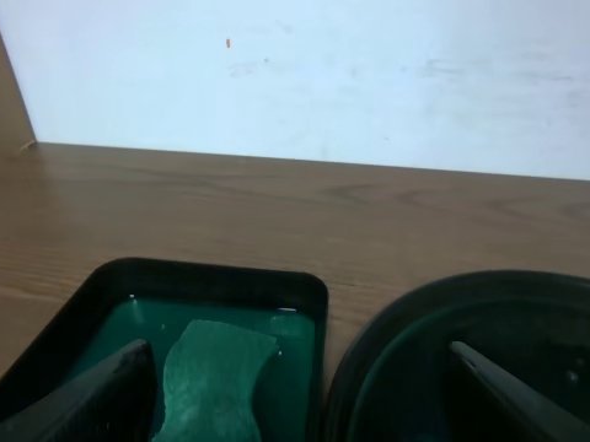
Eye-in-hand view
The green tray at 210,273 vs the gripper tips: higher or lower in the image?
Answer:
Higher
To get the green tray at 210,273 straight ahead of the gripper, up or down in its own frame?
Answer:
down
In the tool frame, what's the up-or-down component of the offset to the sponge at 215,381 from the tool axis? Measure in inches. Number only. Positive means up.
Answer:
-5.1
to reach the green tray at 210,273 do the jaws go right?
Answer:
No
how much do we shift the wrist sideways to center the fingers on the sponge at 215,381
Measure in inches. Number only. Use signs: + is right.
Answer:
-2.0
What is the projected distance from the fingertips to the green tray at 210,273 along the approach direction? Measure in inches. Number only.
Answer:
8.4
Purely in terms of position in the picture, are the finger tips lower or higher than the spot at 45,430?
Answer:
Higher
